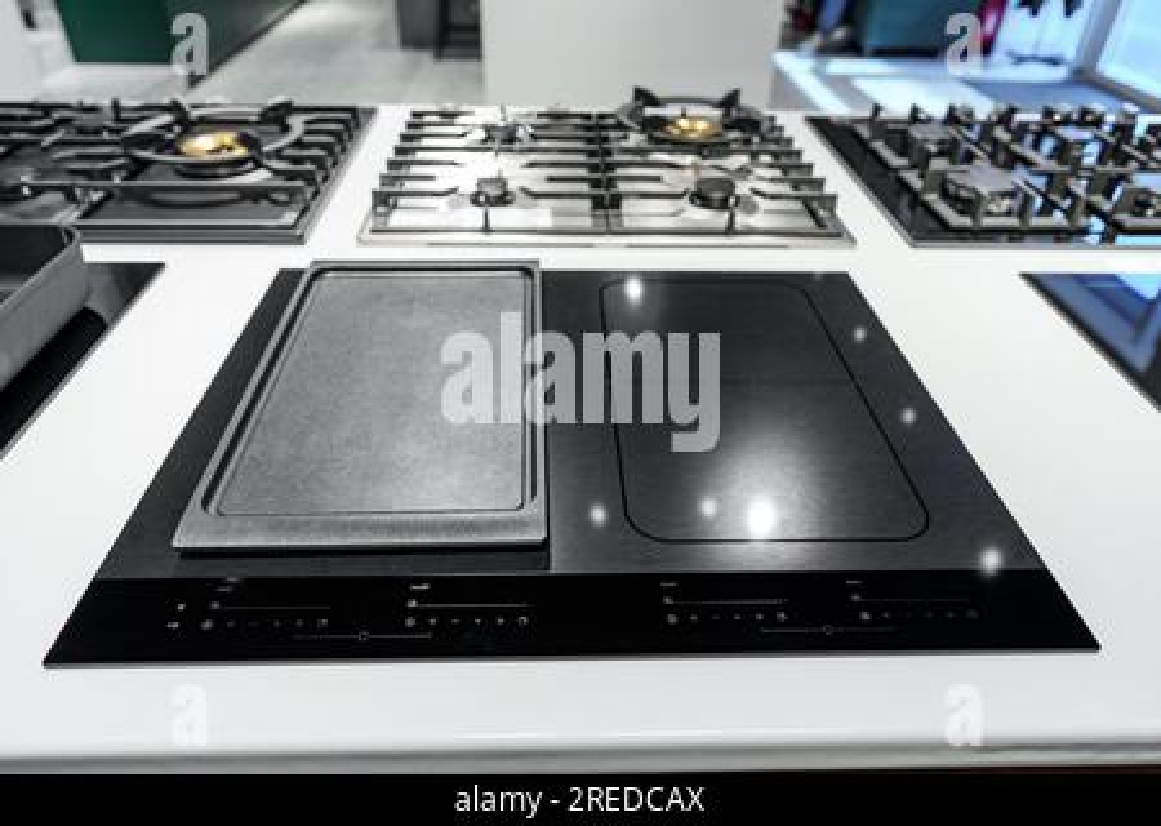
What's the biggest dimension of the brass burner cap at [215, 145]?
6.7 cm.
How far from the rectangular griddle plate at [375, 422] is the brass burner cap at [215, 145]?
47.1 cm.
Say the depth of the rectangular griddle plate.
61.4 cm.
